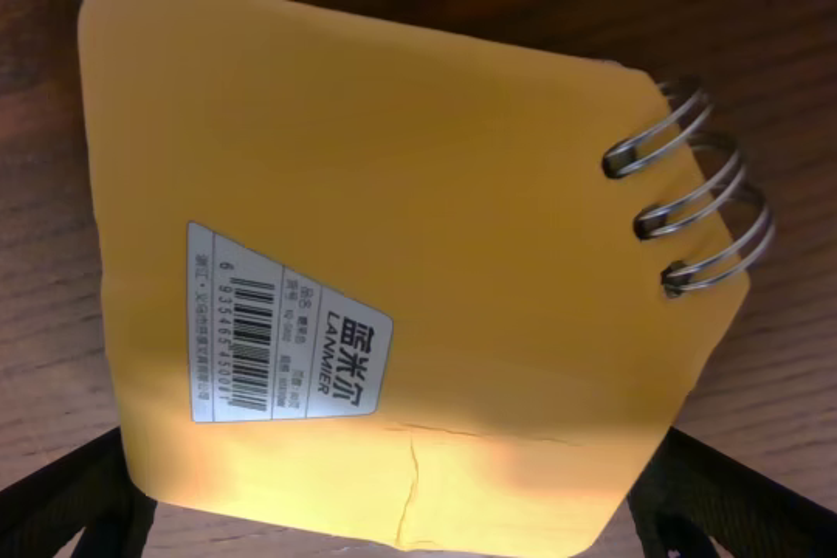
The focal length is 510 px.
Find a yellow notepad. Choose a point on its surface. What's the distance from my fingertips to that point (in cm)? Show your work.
Where the fingertips would meet: pixel (388, 461), depth: about 9.5 cm
Yellow notepad: pixel (409, 351), depth: about 6.4 cm
Forward = object depth - fingertip depth = 6.4 - 9.5 = -3.1 cm
Right of the fingertips: about 0.3 cm
Down from the fingertips: about -2.5 cm
Distance = sqrt(forward^2 + right^2 + down^2) = sqrt((-3.1)^2 + 0.3^2 + (-2.5)^2) = 4.0 cm
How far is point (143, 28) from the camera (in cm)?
5.1
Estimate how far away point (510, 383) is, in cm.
6.5
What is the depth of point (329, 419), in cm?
6.9
